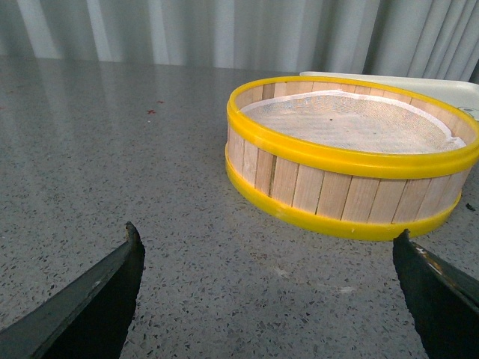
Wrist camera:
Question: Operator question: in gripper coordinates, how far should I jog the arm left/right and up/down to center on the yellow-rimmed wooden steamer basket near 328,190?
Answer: 5.1 cm right, then 3.5 cm down

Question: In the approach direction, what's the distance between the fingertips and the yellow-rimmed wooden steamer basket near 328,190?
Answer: Around 9.5 cm

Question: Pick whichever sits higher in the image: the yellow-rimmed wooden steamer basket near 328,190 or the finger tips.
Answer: The yellow-rimmed wooden steamer basket near 328,190

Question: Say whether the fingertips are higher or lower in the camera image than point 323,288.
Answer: Higher

